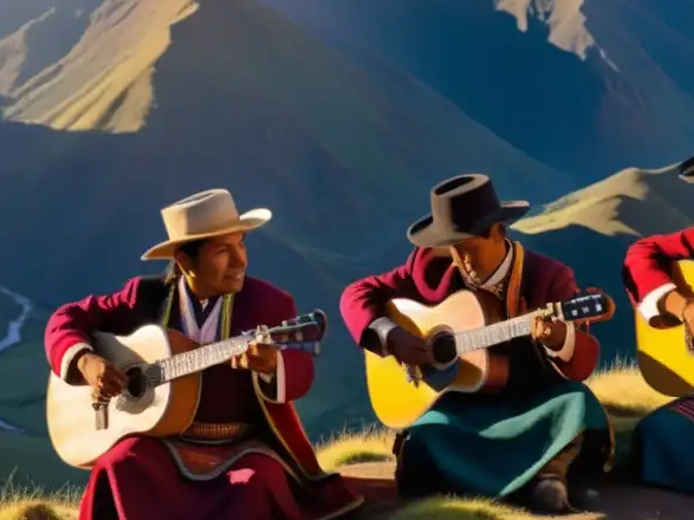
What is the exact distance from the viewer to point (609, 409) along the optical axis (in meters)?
11.4

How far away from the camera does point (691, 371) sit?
8.05 meters

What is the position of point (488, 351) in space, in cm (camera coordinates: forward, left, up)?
(786, -91, -59)

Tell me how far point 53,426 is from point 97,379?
0.88 meters

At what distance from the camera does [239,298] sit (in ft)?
24.9

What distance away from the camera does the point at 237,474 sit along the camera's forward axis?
7469 millimetres

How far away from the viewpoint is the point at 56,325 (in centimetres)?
774

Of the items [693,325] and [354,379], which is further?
[354,379]

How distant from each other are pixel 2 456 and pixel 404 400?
150 ft

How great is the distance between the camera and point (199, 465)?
744 cm

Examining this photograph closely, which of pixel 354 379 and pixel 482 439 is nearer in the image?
pixel 482 439

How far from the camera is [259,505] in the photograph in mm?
7430

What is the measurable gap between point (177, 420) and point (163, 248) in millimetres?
1038

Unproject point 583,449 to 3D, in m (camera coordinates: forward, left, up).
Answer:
(8.12, -1.57, -1.26)

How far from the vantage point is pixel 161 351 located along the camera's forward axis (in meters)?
7.36

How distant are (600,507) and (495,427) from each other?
819 millimetres

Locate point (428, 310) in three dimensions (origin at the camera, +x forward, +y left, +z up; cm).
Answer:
(803, -54, -33)

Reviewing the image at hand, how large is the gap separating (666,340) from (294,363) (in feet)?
8.37

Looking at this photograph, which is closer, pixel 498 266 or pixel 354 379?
pixel 498 266

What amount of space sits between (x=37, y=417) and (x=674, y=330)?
207 ft

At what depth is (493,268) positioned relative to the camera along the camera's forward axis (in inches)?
307
